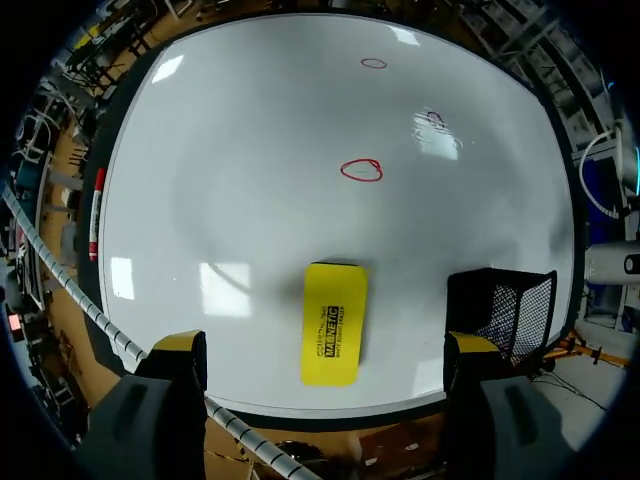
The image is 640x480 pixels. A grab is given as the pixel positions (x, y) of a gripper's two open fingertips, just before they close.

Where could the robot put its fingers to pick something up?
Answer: [[290, 321], [369, 325]]

